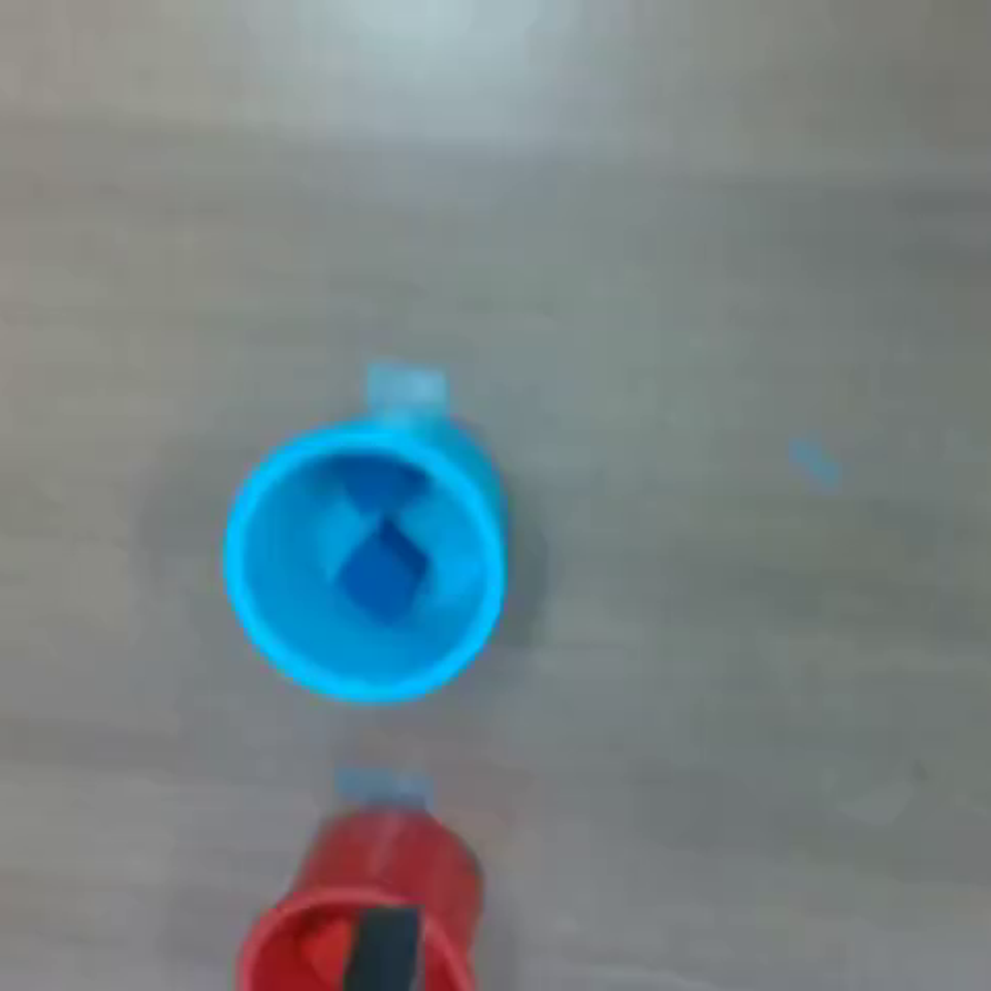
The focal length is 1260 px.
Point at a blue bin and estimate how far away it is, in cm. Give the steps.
Position in the image: (366, 531)
Edges: (365, 420), (365, 702)
Span in pixels = 702 - 420 = 282 px
Actual span ≈ 10.5 cm
Depth = focal length · actual span / span in pixels = 1260 · 10.5 / 282 = 46.9 cm
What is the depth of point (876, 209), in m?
0.455
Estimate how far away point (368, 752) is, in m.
0.547
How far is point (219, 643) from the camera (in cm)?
53.6
